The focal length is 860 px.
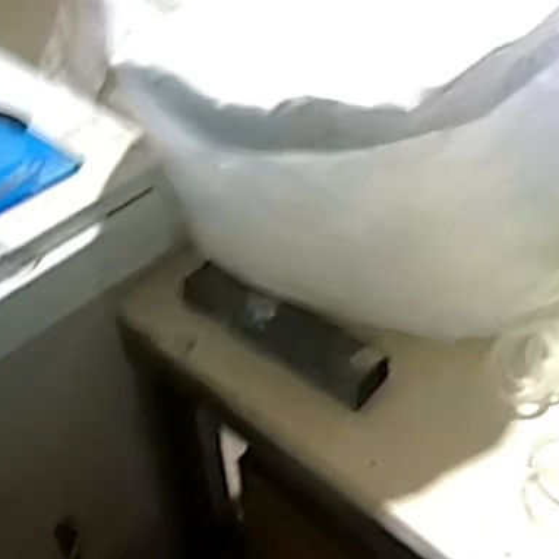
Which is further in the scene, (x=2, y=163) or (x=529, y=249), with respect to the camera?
(x=2, y=163)

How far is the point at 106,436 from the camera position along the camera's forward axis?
87.4 cm

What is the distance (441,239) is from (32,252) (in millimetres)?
332

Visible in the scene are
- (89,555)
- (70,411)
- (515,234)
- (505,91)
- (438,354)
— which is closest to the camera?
(505,91)

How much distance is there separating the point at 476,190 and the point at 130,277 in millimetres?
346

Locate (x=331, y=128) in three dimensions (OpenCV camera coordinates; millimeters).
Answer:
(29, -85, 475)

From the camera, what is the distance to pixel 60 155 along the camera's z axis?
75.2 cm

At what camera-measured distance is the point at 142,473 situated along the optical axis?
925mm

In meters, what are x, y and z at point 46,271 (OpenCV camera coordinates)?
(-0.195, -0.007, 0.709)

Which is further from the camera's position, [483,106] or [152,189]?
[152,189]

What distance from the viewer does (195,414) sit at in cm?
91.9

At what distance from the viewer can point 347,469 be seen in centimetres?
65.7

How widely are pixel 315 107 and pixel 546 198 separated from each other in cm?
22.3

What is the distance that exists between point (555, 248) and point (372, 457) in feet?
0.694

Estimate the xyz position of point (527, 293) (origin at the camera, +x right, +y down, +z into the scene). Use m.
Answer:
(0.198, 0.010, 0.701)

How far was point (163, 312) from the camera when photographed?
2.472 feet

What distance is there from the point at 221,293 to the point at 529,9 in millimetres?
373

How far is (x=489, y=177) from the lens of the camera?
569mm

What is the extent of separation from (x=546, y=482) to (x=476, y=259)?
16.7 centimetres

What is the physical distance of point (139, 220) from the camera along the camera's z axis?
0.764 metres

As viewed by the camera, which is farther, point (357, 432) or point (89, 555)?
point (89, 555)

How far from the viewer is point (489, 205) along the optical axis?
23.49 inches

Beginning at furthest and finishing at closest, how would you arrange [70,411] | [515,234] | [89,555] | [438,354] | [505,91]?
[89,555] → [70,411] → [438,354] → [515,234] → [505,91]
